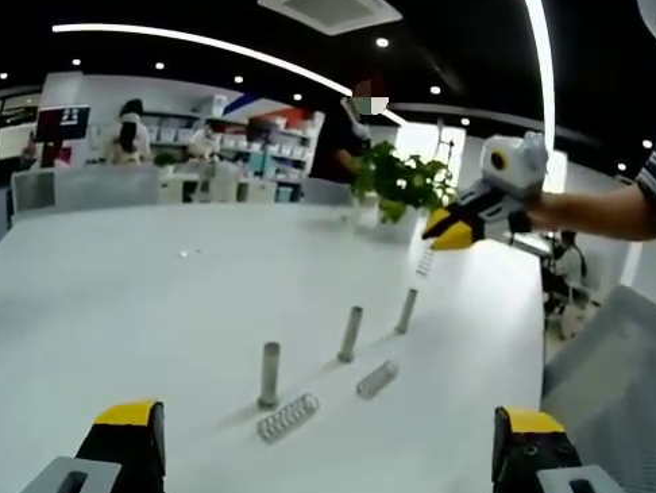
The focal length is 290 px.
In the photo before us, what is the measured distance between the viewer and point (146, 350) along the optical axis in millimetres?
222

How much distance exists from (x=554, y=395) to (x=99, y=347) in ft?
1.772

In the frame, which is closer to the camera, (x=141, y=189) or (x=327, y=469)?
(x=327, y=469)

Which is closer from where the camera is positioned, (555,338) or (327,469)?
(327,469)

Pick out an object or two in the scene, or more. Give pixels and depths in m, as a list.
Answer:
- pins (269,372): 0.184 m

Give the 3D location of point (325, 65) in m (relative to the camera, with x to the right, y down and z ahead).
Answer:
(-0.051, -2.988, 4.021)

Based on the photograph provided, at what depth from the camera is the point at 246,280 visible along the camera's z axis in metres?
0.433

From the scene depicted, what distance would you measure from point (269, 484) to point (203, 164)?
10.371ft

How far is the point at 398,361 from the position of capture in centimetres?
28.3

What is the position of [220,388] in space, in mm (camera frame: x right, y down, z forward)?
(-90, 114, 203)

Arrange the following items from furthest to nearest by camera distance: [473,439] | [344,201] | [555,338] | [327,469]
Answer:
[555,338] → [344,201] → [473,439] → [327,469]

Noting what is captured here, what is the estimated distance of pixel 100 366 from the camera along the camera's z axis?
17.9cm

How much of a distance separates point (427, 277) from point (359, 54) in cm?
413.9

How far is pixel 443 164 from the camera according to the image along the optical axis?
852 millimetres

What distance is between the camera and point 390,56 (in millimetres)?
3377

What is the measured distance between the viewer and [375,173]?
90.6 cm

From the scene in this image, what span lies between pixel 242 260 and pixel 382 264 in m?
0.314

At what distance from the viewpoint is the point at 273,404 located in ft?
0.641
